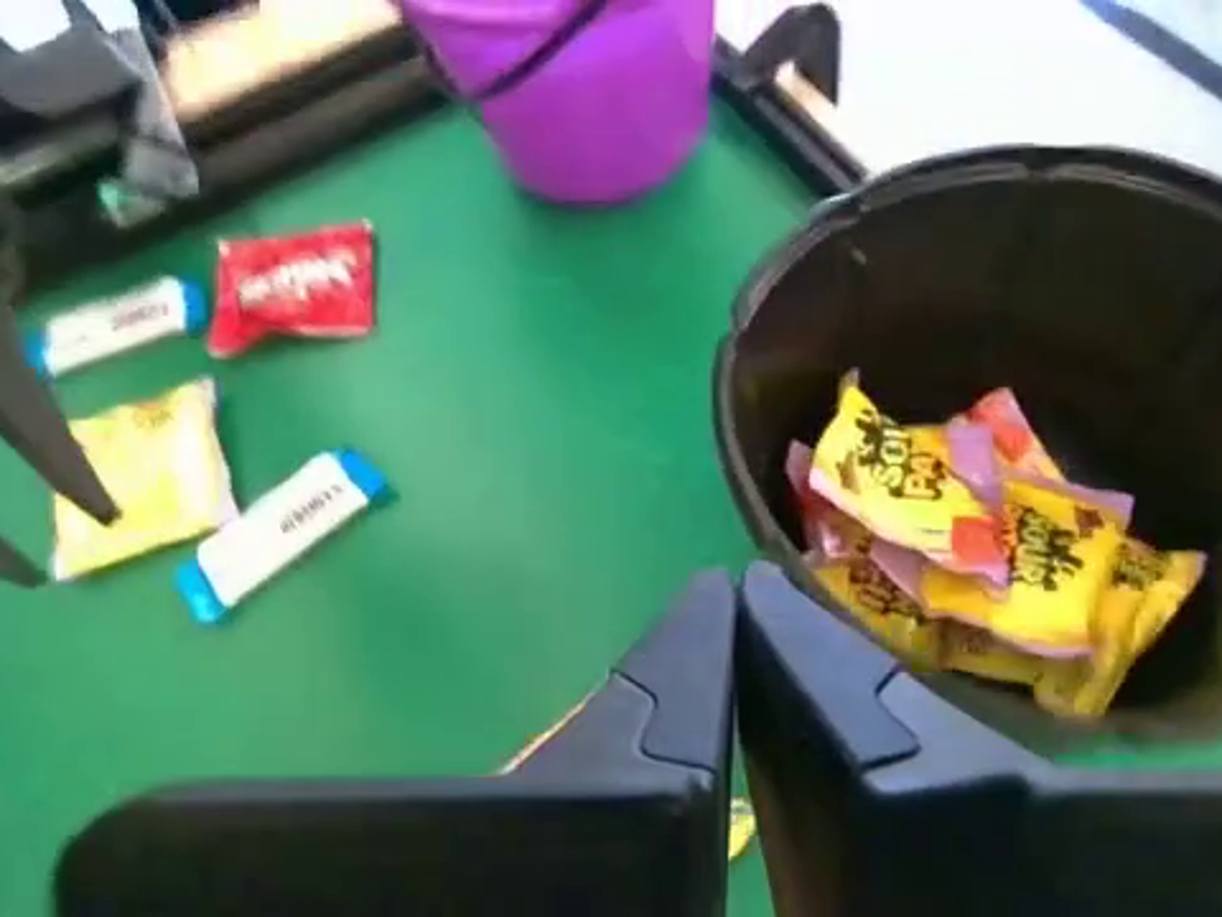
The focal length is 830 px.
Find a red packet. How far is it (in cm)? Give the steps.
Location: (294, 278)
Endpoints: (218, 299), (372, 278)
Span in the image = sqrt((372 - 218)**2 + (299 - 278)**2) = 155 px
True span ~ 8.2 cm
Depth = focal length * true span / span in the image = 830 * 8.2 / 155 = 43.9 cm
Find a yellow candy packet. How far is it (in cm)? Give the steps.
Location: (882, 462)
Endpoints: (824, 438), (996, 526)
Span in the image = sqrt((996 - 824)**2 + (526 - 438)**2) = 193 px
True span ~ 6.4 cm
Depth = focal length * true span / span in the image = 830 * 6.4 / 193 = 27.5 cm
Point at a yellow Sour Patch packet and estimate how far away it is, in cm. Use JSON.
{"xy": [1151, 576], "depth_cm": 28.3}
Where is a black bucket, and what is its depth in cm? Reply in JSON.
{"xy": [1080, 276], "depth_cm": 27.9}
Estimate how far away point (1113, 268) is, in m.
0.27
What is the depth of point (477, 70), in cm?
34.1
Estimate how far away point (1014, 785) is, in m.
0.04
